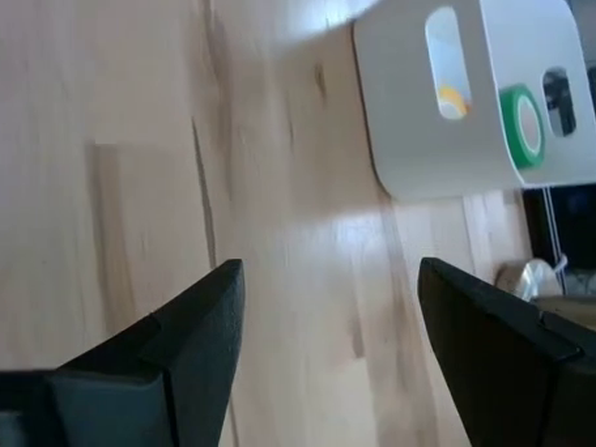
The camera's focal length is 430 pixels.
Q: Quick one: is the white bin at (463, 37) leftward of the tool tip?
A) Yes
B) No
A: B
Q: Project the fingertip-to-white bin at (463, 37) vector onto the approach axis: how long is it?
A) 12.9 centimetres
B) 22.9 centimetres
A: A
Q: To center the gripper's aim on the white bin at (463, 37), which vertical direction in the camera picture?
A) down
B) up
A: B
